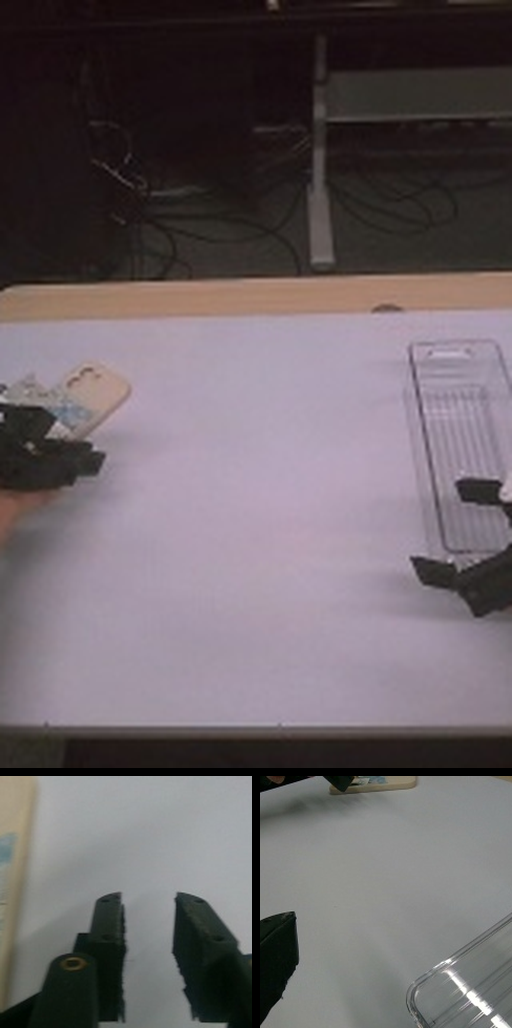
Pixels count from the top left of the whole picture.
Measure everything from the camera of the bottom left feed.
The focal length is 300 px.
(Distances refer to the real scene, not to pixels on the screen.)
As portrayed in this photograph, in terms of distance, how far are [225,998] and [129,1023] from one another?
0.070 meters

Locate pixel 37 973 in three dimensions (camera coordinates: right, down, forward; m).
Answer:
(-0.042, 0.033, 0.138)

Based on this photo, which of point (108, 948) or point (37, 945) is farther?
point (37, 945)

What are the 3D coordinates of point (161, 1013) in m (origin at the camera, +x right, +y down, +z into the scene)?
(0.016, 0.051, 0.136)

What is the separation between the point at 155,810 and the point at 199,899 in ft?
0.320

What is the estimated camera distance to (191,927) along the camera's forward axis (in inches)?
3.44

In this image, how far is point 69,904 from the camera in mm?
153

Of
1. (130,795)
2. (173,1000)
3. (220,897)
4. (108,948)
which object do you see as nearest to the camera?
(108,948)

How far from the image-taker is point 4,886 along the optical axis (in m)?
0.139

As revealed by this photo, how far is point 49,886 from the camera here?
0.156m

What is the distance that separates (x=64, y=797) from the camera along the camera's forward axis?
0.587 feet

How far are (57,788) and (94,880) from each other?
6.8 cm

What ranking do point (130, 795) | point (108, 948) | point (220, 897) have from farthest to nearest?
point (130, 795), point (220, 897), point (108, 948)

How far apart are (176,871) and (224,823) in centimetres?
4.7

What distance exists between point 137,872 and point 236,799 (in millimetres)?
85

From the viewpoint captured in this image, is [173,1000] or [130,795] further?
[130,795]

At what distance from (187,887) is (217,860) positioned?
0.085 feet

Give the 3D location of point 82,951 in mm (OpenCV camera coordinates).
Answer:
(-12, 13, 78)

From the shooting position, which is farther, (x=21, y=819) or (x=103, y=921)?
(x=21, y=819)

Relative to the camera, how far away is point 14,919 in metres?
0.140

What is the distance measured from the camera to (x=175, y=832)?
0.573ft

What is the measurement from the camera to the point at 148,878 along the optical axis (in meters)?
0.162

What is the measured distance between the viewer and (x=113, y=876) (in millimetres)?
160
